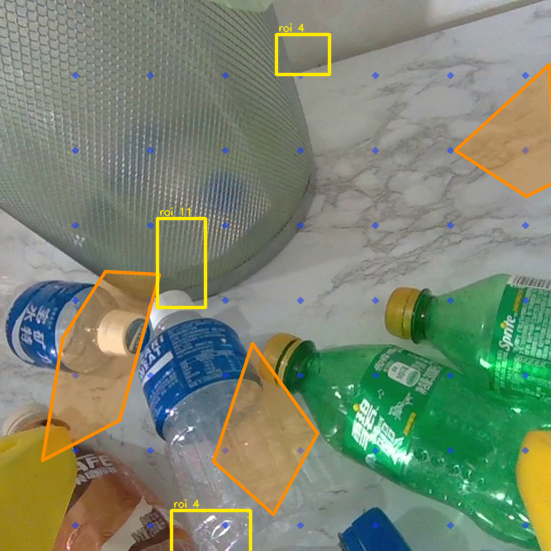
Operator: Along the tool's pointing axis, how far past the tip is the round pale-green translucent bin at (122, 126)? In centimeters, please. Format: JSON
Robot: {"value_cm": 15.4}
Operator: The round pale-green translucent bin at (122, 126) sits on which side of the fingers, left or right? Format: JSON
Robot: {"value": "left"}
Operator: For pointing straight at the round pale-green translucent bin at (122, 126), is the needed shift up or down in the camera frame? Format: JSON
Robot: {"value": "up"}
